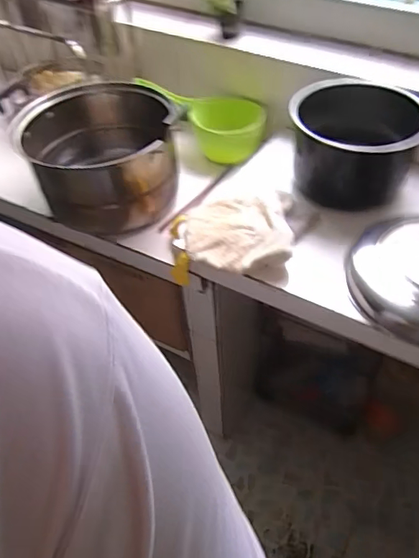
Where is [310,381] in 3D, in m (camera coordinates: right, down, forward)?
(0.333, 0.341, 1.452)

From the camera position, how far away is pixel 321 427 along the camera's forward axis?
1.396m

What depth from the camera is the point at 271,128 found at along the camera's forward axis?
1.091m

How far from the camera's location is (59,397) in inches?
4.65

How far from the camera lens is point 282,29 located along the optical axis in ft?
3.495

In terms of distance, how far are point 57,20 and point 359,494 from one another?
4.685 feet

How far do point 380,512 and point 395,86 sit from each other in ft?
3.535

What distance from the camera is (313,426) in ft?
4.564

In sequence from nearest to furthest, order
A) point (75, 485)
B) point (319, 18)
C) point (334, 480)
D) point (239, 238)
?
point (75, 485) < point (239, 238) < point (319, 18) < point (334, 480)

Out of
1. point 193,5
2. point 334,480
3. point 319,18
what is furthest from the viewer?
point 334,480

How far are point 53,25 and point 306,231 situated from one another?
0.804 m

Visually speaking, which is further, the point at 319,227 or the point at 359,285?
the point at 319,227

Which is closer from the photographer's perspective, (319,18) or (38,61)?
(319,18)

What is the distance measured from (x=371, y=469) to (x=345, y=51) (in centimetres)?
105.5

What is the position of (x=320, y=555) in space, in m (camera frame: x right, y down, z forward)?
(0.294, 0.737, 1.110)

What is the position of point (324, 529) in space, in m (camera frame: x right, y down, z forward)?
(0.326, 0.715, 1.198)

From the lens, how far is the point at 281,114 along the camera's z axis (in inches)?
41.79

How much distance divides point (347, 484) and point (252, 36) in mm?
1171

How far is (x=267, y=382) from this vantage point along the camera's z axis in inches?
54.92

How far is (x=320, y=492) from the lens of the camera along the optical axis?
1241 millimetres

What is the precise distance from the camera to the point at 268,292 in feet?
2.472

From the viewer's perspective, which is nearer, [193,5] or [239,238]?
[239,238]

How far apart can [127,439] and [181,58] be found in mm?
1137
